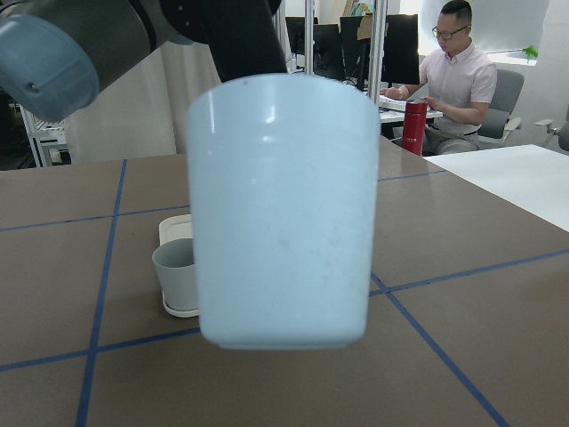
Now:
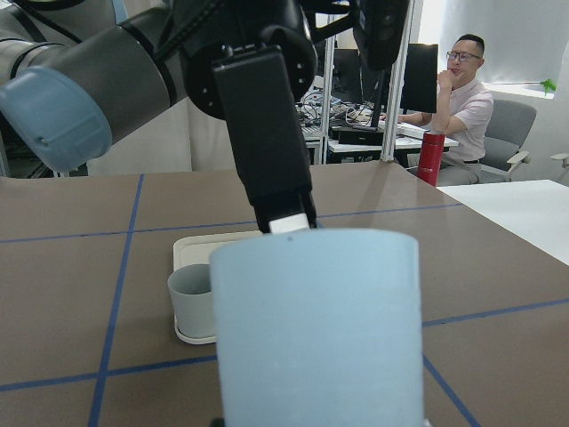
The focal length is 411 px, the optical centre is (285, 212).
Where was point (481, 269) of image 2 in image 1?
[465, 230]
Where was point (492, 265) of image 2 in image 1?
[476, 226]
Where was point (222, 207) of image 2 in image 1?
hidden
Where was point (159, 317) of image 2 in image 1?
[147, 294]
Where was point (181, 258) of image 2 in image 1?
[167, 236]
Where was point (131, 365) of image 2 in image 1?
[120, 340]
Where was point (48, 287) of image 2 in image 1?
[34, 273]
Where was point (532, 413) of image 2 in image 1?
[515, 360]
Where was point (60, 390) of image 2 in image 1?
[51, 369]
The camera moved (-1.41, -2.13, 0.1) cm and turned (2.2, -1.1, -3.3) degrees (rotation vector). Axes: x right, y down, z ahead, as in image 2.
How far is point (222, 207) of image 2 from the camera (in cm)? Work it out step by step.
In image 1: hidden, so can't triangulate
Depth: about 99.9 cm
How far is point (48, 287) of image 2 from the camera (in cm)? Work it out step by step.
In image 1: (34, 273)
Lens distortion: small
Corrected for the turn = (34, 273) rotated by (-2.2, 1.1, 3.3) degrees = (40, 274)
Disparity in y = 274 - 287 = -13 px
Pixels from centre = 274 - 212 = 62 px
Depth = (focal length * move down - pixels from centre * move ahead) / disparity = (411 * (-2.13) - 62 * 0.1) / (-13) = (-875.43 - 6.2) / (-13) = -881.63 / (-13) = 67.8 cm
